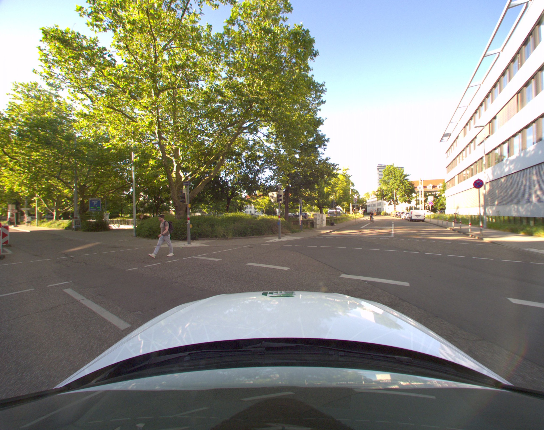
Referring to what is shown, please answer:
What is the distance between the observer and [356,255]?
734 centimetres

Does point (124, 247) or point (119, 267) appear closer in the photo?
point (119, 267)

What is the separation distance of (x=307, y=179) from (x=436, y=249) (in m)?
18.5

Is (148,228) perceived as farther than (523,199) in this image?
No

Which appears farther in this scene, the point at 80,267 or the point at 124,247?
the point at 124,247

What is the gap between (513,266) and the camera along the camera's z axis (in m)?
5.75

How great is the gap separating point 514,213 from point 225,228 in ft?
90.9

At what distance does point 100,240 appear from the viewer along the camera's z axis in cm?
1415

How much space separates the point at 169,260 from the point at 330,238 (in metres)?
9.27

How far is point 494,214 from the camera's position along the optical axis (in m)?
24.5

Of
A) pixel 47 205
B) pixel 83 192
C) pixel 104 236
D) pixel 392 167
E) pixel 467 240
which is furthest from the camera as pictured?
pixel 392 167

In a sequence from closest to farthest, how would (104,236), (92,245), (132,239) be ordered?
(92,245) < (132,239) < (104,236)

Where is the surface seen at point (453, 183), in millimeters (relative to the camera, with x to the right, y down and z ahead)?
(40560, -6783, 46554)

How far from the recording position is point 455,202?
1732 inches

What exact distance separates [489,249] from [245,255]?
10.2m

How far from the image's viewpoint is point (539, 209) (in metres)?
16.3

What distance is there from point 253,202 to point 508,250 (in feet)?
116

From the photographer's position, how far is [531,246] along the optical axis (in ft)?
29.4

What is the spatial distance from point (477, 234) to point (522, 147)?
1345 centimetres

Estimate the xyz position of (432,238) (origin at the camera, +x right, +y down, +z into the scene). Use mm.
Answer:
(9290, 1430, 12099)

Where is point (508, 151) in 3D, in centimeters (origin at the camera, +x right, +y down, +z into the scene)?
(2467, -655, 2158)

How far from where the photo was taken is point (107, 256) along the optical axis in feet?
27.8

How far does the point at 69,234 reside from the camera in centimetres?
1889
